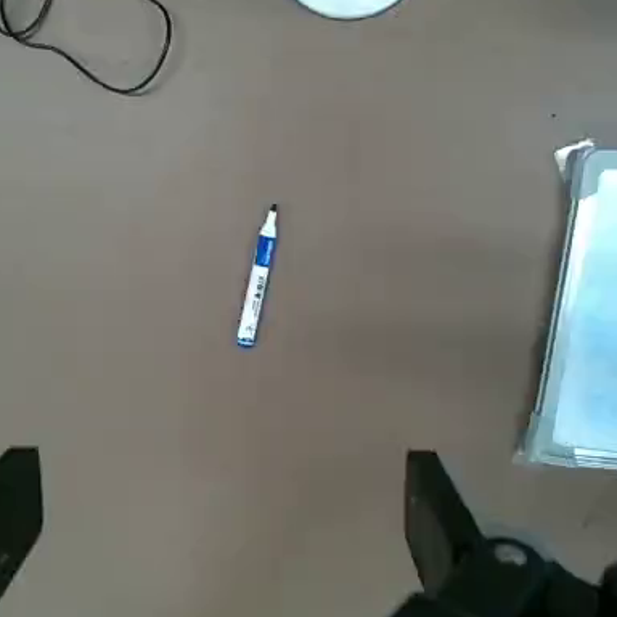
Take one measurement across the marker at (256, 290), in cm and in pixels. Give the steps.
Actual span ~ 13.1 cm
Endpoints: (245, 345), (273, 207)
Span in the image = sqrt((273 - 245)**2 + (345 - 207)**2) = 141 px
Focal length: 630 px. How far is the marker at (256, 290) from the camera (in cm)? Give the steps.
Depth = focal length * actual span / span in the image = 630 * 13.1 / 141 = 58.5 cm
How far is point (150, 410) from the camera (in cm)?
60.6
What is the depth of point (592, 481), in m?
0.600
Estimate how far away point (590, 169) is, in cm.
55.6
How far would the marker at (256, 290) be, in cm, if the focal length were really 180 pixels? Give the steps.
Depth = focal length * actual span / span in the image = 180 * 13.1 / 141 = 16.7 cm
